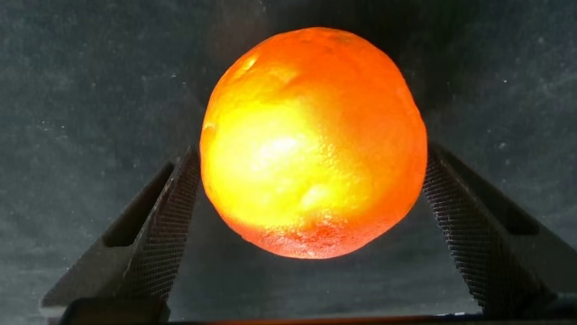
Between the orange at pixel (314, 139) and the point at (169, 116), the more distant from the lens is the point at (169, 116).
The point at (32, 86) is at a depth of 115 millimeters.
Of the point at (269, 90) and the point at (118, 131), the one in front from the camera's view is the point at (269, 90).
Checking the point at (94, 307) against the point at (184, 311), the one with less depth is the point at (94, 307).
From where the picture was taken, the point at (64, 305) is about 62 millimeters away.
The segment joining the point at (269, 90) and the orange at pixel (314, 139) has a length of 16 millimeters.
